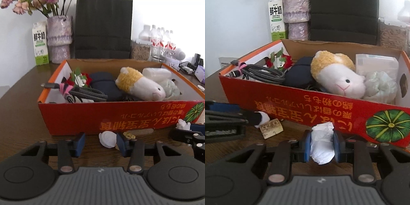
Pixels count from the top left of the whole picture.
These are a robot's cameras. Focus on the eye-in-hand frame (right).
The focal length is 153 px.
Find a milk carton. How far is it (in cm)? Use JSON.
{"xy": [276, 17], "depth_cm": 61.1}
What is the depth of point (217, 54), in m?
1.089
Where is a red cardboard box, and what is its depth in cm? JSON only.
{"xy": [301, 101], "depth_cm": 19.2}
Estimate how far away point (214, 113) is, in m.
0.121
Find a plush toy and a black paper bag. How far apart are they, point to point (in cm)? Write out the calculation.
Plush toy: pixel (338, 74), depth ≈ 24.4 cm
Black paper bag: pixel (344, 6), depth ≈ 47.7 cm
Offset across the image ≈ 29.5 cm
Depth offset = 47.7 − 24.4 = 23.3 cm
Distance = √(offset across the image² + depth offset²) = √(29.5² + 23.3²) = 37.6 cm
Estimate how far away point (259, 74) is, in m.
0.241
